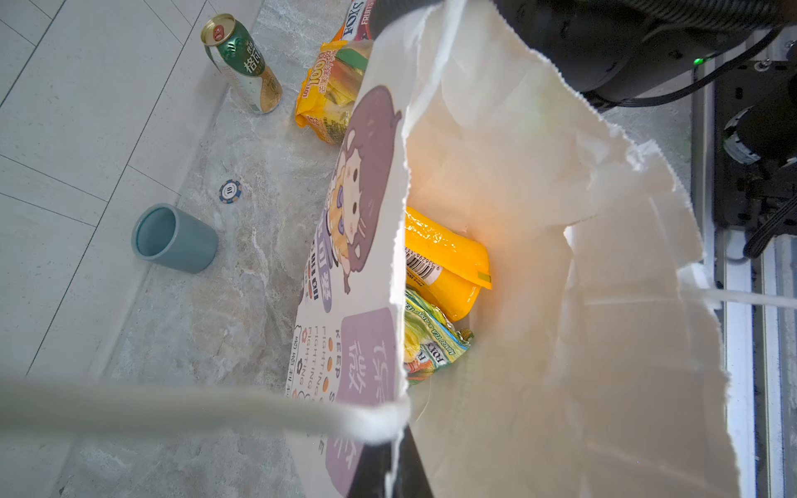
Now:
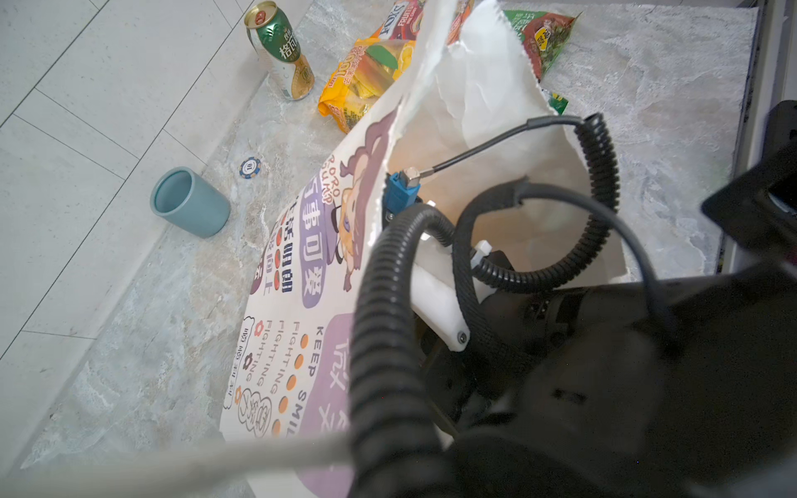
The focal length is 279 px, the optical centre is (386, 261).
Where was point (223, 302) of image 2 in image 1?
[230, 336]
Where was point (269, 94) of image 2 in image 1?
[235, 110]
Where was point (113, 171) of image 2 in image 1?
[81, 219]
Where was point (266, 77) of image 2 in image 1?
[228, 92]
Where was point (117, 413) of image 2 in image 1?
[138, 472]
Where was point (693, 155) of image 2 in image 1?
[657, 120]
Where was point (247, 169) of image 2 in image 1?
[227, 194]
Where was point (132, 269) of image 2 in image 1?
[120, 319]
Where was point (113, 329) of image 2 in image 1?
[113, 386]
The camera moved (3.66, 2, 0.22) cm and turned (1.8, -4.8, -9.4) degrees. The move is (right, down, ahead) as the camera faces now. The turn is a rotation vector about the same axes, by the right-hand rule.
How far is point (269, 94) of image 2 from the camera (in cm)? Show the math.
Same point in image 1: (235, 110)
Lens distortion: small, but non-square pixels can throw off triangulation
Depth ≈ 53.2 cm
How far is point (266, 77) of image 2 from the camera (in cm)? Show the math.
Same point in image 1: (228, 92)
Lens distortion: small, but non-square pixels can throw off triangulation
Depth ≈ 55.8 cm
